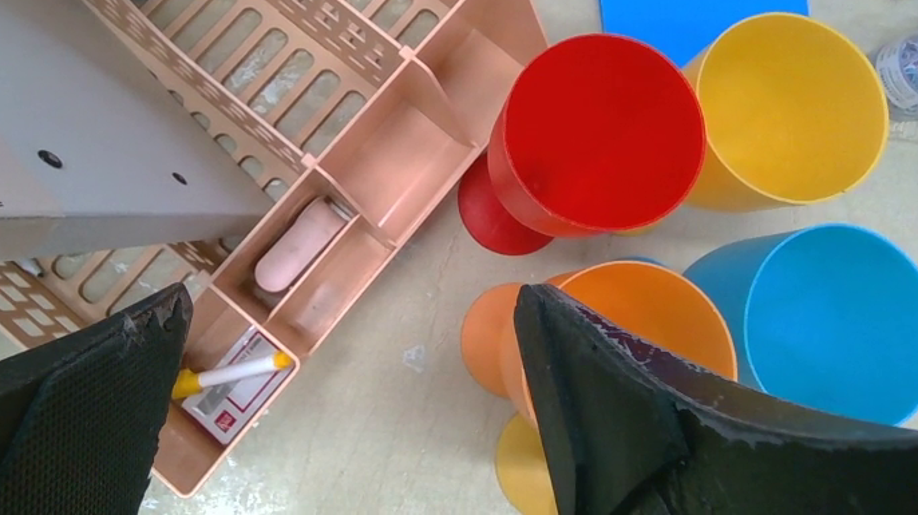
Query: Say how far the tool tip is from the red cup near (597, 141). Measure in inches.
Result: Something like 7.2 inches.
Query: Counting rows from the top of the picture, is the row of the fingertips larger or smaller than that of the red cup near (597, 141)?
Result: The row number is larger for the fingertips.
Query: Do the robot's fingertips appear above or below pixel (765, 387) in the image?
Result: The robot's fingertips appear above pixel (765, 387) in the image.
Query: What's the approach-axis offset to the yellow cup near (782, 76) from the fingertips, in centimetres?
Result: About 14.5 centimetres, forward only.
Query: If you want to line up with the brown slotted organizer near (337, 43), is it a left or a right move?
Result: Easy: left.
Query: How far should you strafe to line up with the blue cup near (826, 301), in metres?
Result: Roughly 0.208 metres to the right.
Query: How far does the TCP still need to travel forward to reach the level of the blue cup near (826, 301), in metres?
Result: Around 0.062 metres to go.
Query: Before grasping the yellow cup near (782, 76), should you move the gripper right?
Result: Yep.
